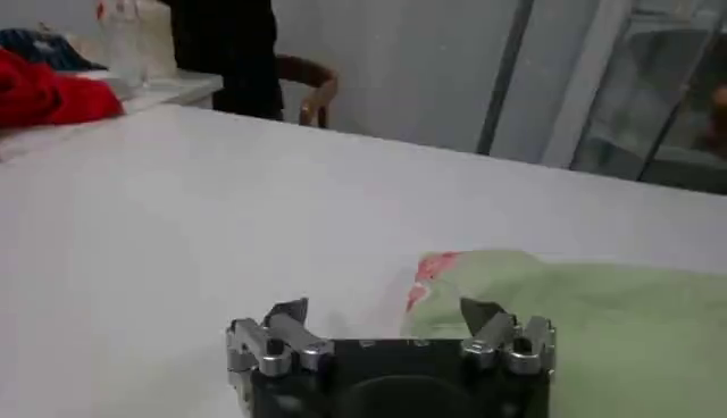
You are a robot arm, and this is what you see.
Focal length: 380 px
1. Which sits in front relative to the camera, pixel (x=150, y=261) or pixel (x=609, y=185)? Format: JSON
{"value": "pixel (x=150, y=261)"}
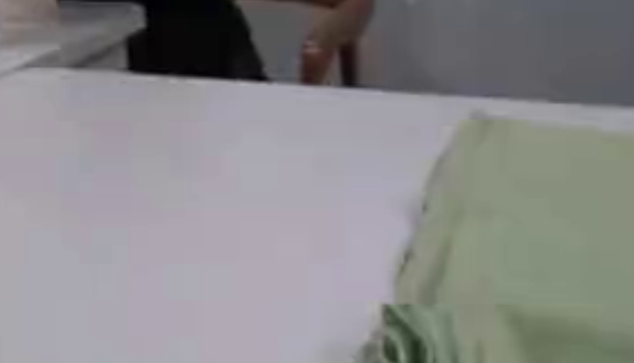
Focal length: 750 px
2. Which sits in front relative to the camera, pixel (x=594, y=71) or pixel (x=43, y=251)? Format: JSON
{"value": "pixel (x=43, y=251)"}
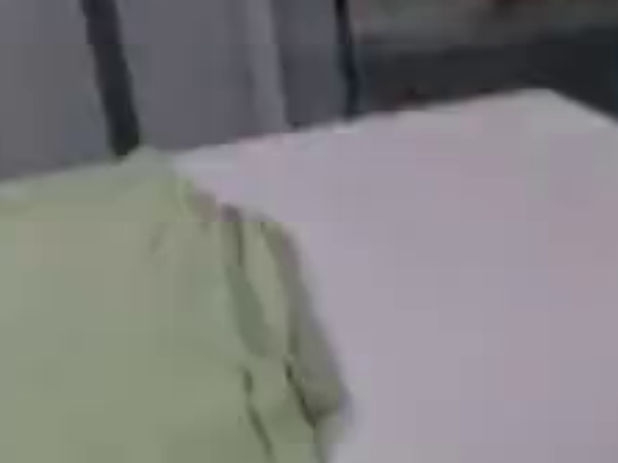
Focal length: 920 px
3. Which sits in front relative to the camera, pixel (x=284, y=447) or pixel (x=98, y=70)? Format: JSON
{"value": "pixel (x=284, y=447)"}
